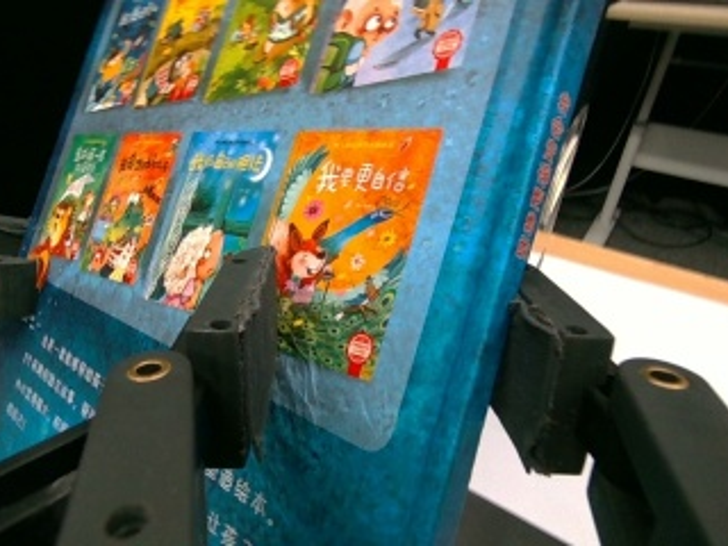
**Question:** Based on this photo, what's the distance between the book located at column 353, row 228 and the point at column 94, row 160?
**Answer:** The straight-line distance between the book located at column 353, row 228 and the point at column 94, row 160 is 146 mm.

**Question:** I'd like to know which is nearer the camera: the book located at column 353, row 228 or the point at column 94, row 160.
**Answer:** From the camera's viewpoint, the closer of the book located at column 353, row 228 and the point at column 94, row 160 is the book located at column 353, row 228.

**Question:** What distance is the point at column 447, row 390 from the camera at?
**Answer:** The camera depth at the point at column 447, row 390 is 81 mm.

**Question:** What's the distance between the point at column 235, row 296 and the point at column 447, row 390?
**Answer:** The straight-line distance between the point at column 235, row 296 and the point at column 447, row 390 is 38 mm.

**Question:** Tell me the distance between the camera and the point at column 581, row 292.
**Answer:** The distance between the camera and the point at column 581, row 292 comes out to 419 mm.

**Question:** At what distance from the camera does the point at column 283, row 328 appear?
**Answer:** The point at column 283, row 328 sits 103 mm from the camera.

